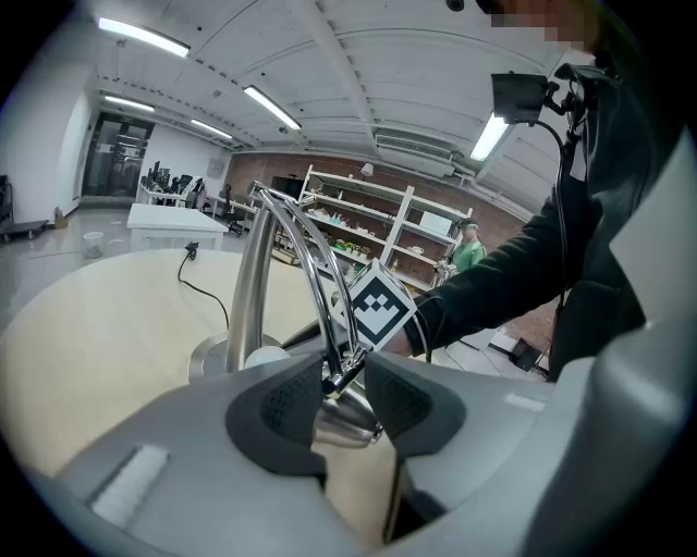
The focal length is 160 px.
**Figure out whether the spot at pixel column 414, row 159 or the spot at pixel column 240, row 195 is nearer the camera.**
The spot at pixel column 414, row 159, I think.

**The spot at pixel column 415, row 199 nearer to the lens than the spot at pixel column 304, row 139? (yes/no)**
yes

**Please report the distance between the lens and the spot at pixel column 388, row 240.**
It's roughly 2.58 m from the lens.

